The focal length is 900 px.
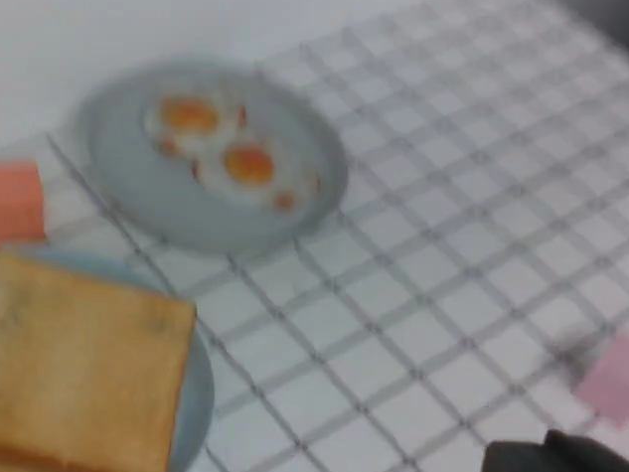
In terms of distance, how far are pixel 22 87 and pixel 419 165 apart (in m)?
0.318

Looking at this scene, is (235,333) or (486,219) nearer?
(235,333)

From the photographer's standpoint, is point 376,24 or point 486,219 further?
point 376,24

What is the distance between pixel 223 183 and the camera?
0.640m

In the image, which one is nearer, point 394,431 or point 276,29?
point 394,431

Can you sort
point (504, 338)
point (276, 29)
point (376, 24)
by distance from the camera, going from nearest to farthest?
1. point (504, 338)
2. point (276, 29)
3. point (376, 24)

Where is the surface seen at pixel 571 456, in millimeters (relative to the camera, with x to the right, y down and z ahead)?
(31, 27, 113)

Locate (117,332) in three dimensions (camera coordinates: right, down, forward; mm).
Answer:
(-105, 52, 471)

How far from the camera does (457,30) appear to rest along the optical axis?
890 millimetres

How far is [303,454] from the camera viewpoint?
0.505 meters

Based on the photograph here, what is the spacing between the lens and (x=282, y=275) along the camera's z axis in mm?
608

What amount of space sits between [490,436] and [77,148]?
0.340 meters

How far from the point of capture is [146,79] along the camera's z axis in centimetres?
67.0

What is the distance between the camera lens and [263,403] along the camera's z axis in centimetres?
52.5

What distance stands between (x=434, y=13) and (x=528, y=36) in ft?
0.300

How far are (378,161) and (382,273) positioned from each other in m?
0.126

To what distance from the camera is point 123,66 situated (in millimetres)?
645

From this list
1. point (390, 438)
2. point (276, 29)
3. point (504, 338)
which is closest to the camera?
point (390, 438)

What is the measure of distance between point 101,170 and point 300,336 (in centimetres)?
18.3

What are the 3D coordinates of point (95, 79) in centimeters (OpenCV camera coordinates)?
(-15.5, -11.2, 63.3)

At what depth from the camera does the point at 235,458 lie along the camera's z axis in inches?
19.34

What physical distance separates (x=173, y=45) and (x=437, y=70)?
273mm

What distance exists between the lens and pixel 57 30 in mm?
578
